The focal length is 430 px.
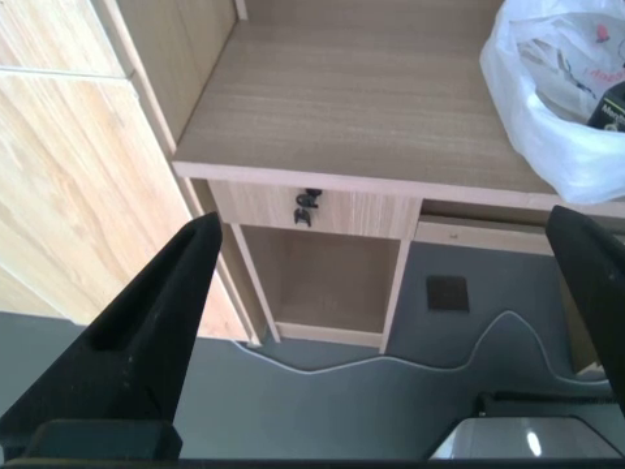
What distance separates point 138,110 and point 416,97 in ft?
1.159

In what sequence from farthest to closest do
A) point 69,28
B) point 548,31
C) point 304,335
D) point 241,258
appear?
point 304,335
point 241,258
point 548,31
point 69,28

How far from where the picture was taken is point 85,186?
63.0 cm

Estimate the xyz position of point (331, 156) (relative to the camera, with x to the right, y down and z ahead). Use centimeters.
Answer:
(2.3, -9.4, 54.1)

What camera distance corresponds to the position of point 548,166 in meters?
0.463

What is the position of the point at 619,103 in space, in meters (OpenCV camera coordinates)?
(0.325, -0.139, 0.448)

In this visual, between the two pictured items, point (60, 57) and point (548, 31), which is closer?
point (60, 57)

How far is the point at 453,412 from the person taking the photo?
1.033m

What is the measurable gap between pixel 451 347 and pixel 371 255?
12.29 inches

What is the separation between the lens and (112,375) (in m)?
0.080

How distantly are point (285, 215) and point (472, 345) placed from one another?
0.735 meters

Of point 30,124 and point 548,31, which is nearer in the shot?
point 30,124

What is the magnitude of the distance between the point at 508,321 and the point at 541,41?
29.34 inches

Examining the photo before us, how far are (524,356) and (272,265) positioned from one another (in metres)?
0.685

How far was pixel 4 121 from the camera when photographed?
54.7cm

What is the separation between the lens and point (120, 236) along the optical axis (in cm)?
72.9

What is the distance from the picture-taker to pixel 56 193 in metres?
0.657

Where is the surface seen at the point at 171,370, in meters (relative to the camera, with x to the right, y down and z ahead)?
(-0.031, 0.030, 0.098)

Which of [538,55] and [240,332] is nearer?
[538,55]

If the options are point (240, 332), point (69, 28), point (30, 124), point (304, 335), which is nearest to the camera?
point (69, 28)

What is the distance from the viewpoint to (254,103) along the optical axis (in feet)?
1.985

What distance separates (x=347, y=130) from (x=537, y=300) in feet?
2.910

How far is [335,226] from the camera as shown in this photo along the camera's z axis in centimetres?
63.2
